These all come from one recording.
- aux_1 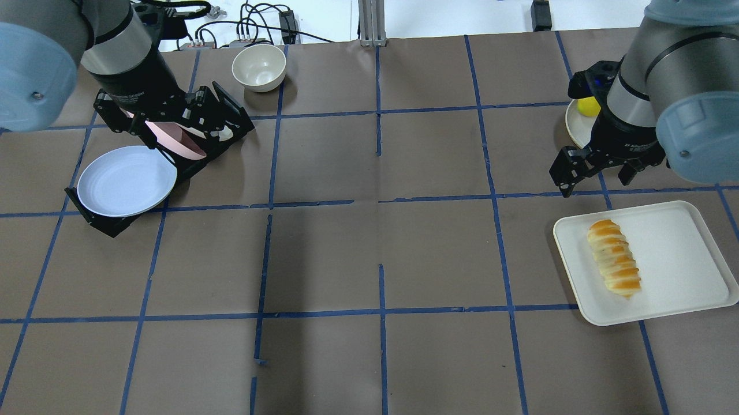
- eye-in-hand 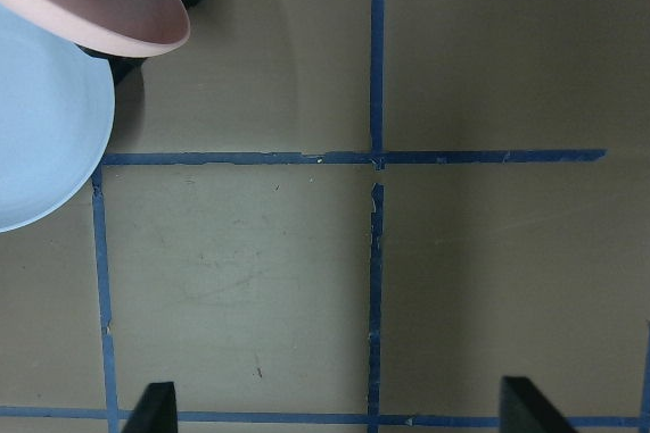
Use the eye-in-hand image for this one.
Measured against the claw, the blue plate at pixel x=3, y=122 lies left.
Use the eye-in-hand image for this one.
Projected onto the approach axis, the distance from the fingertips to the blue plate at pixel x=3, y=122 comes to 27.7cm.
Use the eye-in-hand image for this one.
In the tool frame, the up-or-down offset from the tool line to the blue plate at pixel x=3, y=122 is 9.2cm up.
